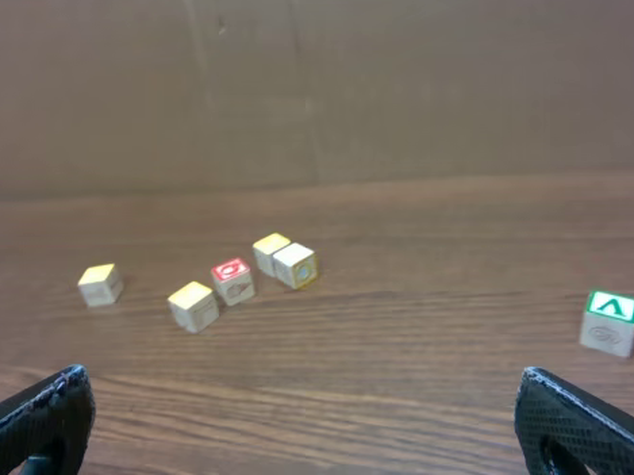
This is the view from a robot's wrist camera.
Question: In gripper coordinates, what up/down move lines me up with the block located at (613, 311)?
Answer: down 10.0 cm

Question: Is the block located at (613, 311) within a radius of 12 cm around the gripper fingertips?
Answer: nope

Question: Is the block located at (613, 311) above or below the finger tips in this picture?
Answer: above

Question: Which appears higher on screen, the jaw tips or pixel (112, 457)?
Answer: the jaw tips

